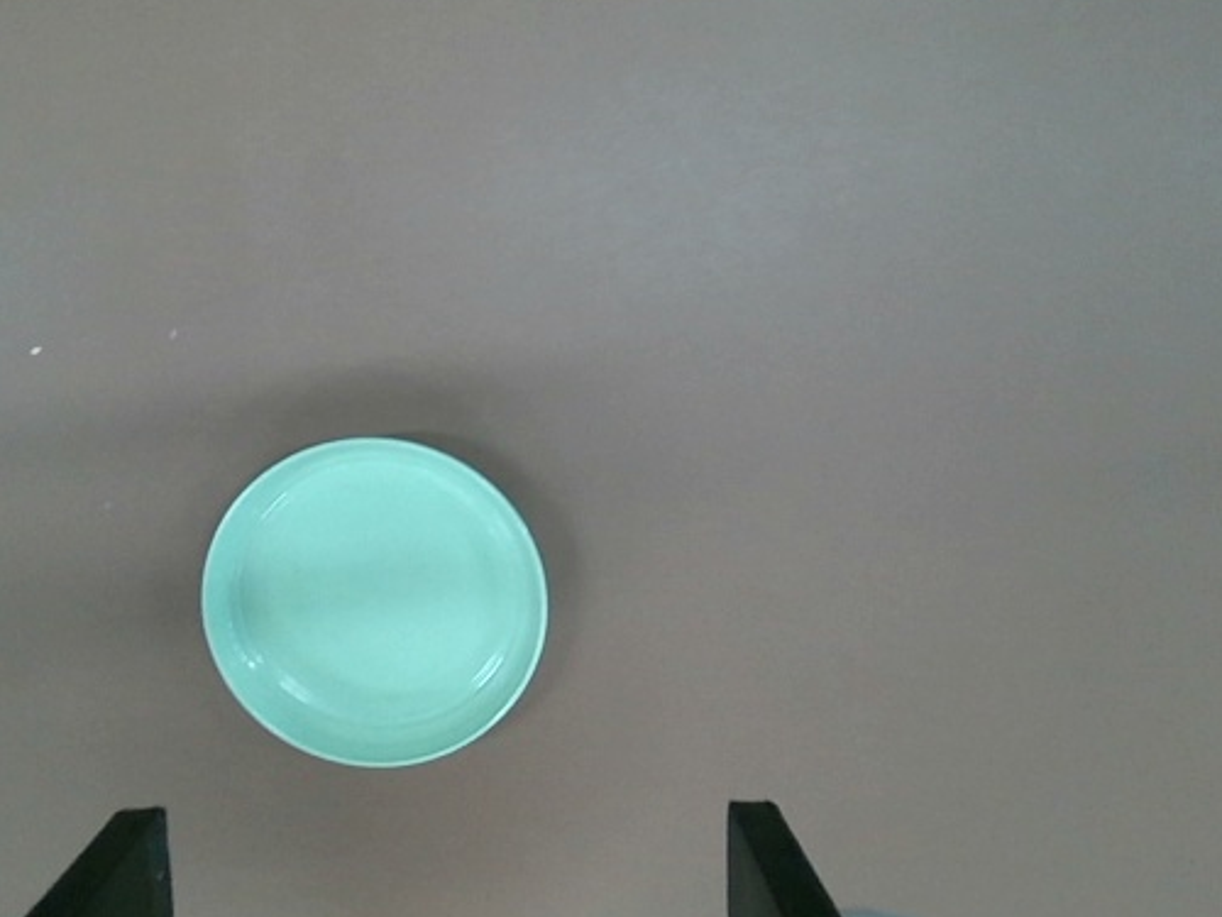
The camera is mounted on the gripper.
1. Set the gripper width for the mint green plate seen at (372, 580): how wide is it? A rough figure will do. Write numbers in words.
twenty centimetres
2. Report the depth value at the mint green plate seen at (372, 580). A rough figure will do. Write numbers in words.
fifty-six centimetres
